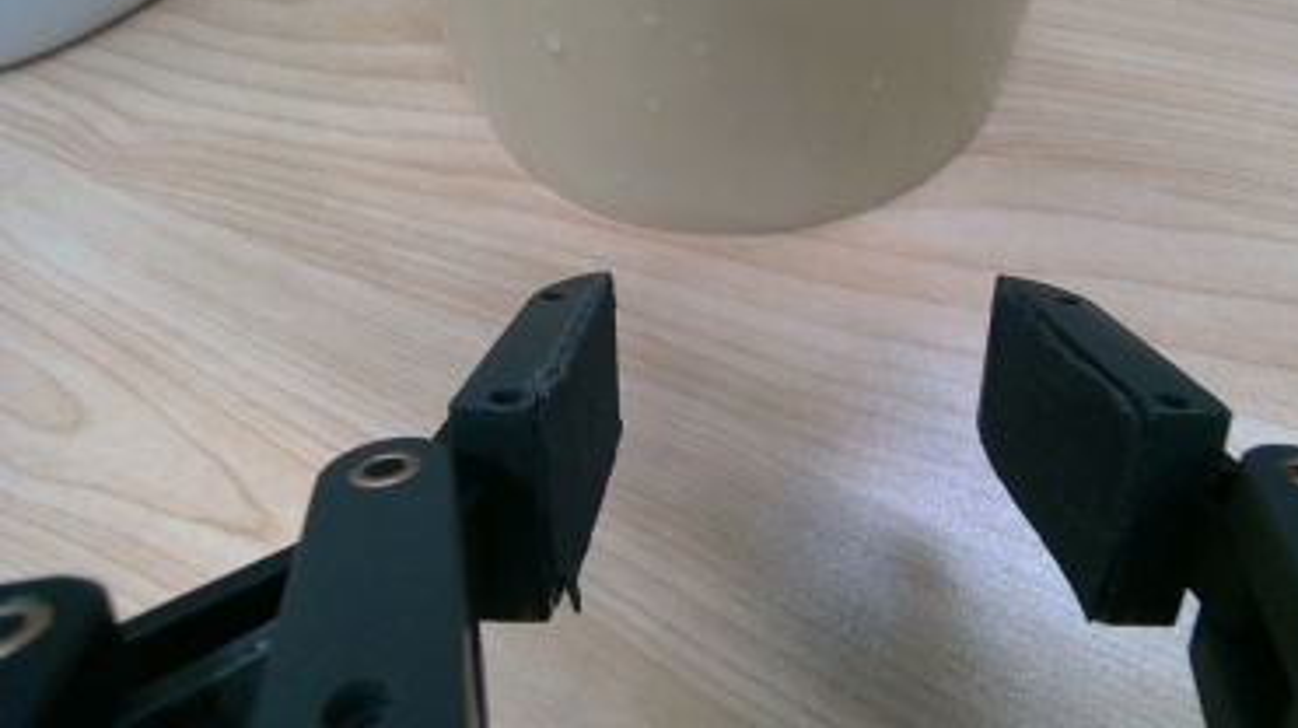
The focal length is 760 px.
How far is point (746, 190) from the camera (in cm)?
15.0
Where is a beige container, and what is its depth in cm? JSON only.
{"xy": [732, 43], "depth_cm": 12.1}
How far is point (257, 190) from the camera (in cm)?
17.6
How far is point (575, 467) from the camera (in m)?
0.081
